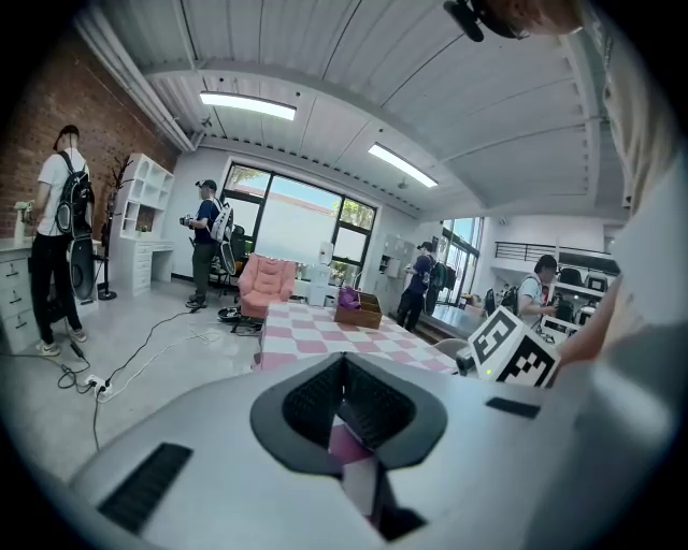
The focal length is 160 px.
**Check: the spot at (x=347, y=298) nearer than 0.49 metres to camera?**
no

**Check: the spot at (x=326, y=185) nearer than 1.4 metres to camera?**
no

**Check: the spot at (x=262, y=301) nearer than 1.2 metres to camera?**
no

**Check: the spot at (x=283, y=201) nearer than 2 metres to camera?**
no

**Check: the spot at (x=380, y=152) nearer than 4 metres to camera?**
yes

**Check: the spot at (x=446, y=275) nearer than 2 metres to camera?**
no

